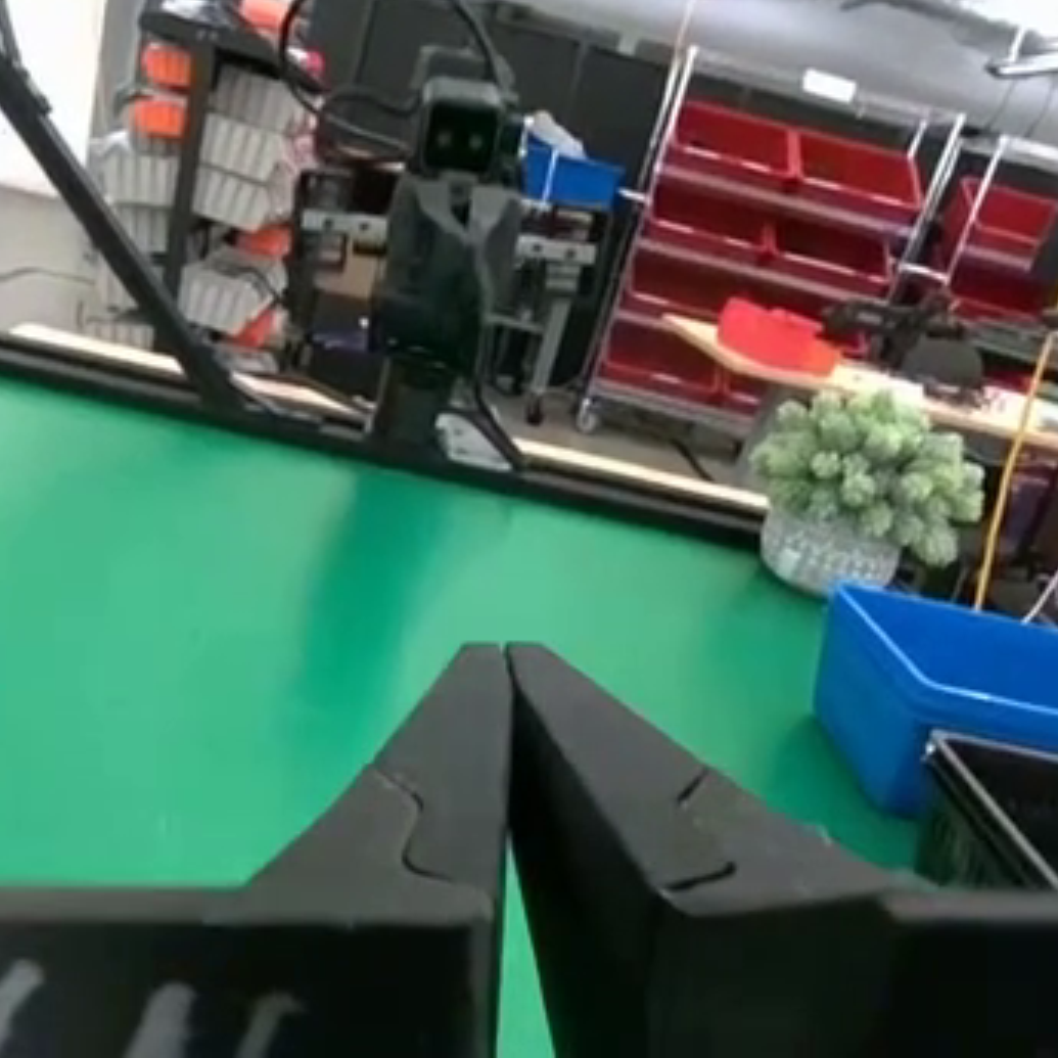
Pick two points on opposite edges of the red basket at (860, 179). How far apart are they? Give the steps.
True size ≈ 48.5 cm
Opposite edges: (801, 165), (921, 191)
Size in the image = √((921 − 801)² + (191 − 165)²) = 123 px
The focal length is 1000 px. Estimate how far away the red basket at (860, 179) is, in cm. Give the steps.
Depth = focal length × true size / size in the image = 1000 × 48.5 / 123 = 394.3 cm
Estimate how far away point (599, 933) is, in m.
0.070
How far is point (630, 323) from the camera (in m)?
4.359
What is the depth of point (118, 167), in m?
2.604
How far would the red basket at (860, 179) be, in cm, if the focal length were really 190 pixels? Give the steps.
Depth = focal length × true size / size in the image = 190 × 48.5 / 123 = 74.9 cm
